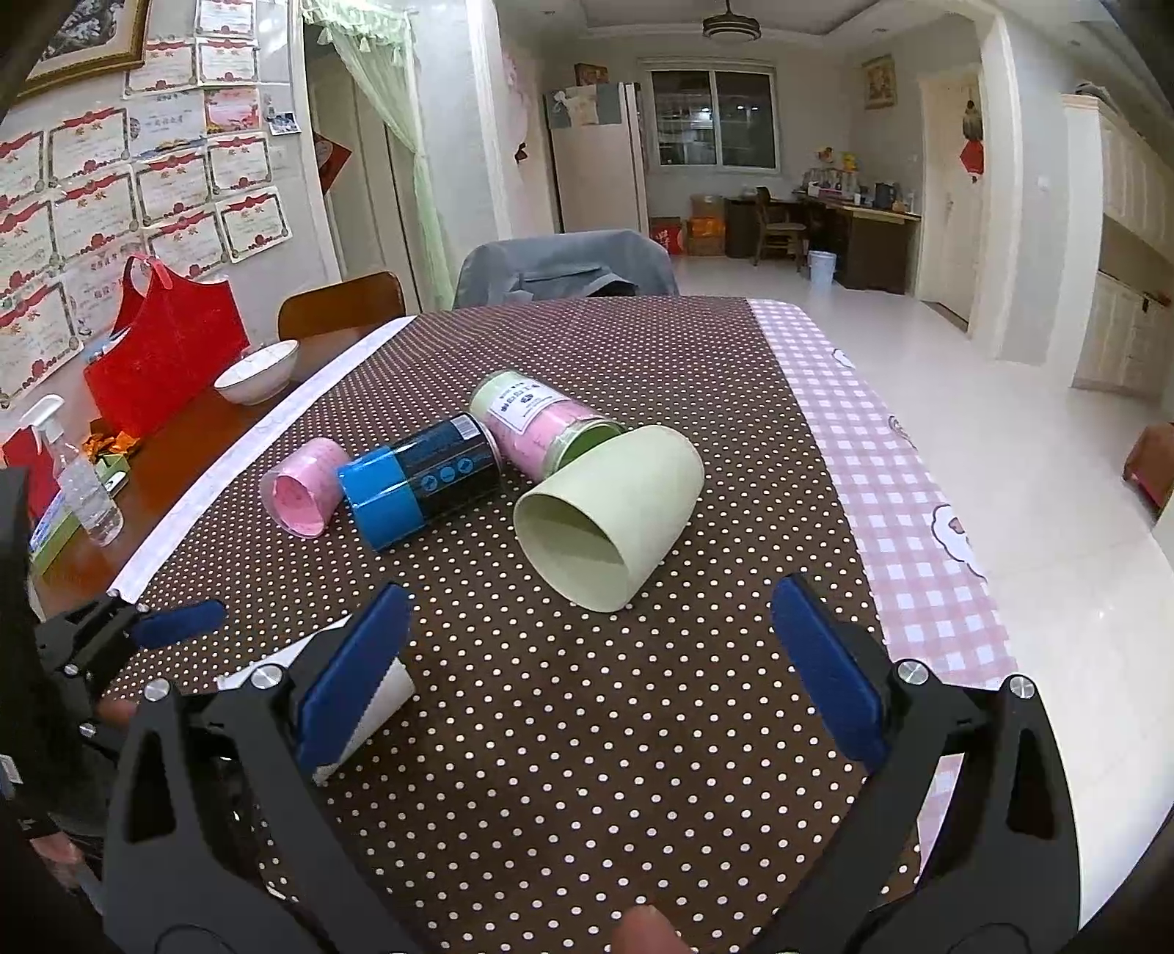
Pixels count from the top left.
Question: Which way should a virtual pan shift the view, right or left, so that the pink-and-white checked cloth at pixel (902, 514) drifts toward the centre?
Answer: right

Question: Which way should the pink cup at pixel (301, 488) slide to reach the farther side edge of the photo, right or left?
Answer: right

Question: After a left-right flip of the picture, where would the pink cup at pixel (301, 488) sit relative to the pale green cup at pixel (609, 506): right or left?
Answer: right

